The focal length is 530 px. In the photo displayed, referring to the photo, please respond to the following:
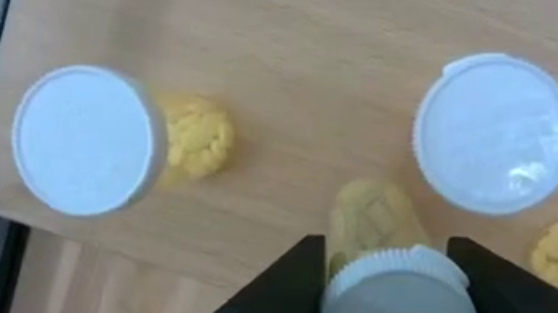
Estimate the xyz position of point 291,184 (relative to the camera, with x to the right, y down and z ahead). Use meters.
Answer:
(0.004, 0.008, 0.151)

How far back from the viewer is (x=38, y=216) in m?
0.17

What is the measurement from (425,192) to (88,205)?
0.09 metres

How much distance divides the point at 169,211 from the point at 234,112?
0.04 m

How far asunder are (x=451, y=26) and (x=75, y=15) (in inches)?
4.27

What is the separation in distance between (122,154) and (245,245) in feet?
0.22

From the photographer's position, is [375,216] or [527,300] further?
[375,216]

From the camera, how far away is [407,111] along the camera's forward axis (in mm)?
144

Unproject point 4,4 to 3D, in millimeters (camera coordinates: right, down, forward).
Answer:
(-80, -45, 165)

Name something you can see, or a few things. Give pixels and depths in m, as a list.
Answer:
- yellow bottle (373, 214): 0.116 m

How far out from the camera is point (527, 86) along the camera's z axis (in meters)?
0.08

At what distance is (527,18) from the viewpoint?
0.450 ft

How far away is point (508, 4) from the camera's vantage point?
5.43 inches

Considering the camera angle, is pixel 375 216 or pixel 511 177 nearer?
pixel 511 177

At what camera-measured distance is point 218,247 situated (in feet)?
0.51

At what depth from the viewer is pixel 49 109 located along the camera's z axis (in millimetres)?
96

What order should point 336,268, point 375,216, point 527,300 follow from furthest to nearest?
1. point 375,216
2. point 336,268
3. point 527,300

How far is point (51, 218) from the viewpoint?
0.543 ft
